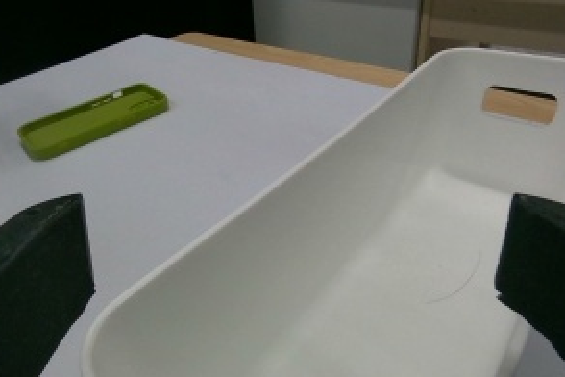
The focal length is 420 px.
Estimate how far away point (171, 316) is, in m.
0.14
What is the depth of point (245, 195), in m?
0.32
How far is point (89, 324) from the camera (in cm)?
23.7
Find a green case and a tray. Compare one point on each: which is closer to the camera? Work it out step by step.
Green case: at (52, 135), depth: about 43.8 cm
Tray: at (325, 308), depth: about 22.5 cm
Comparison: 22.5 < 43.8
Closer: tray
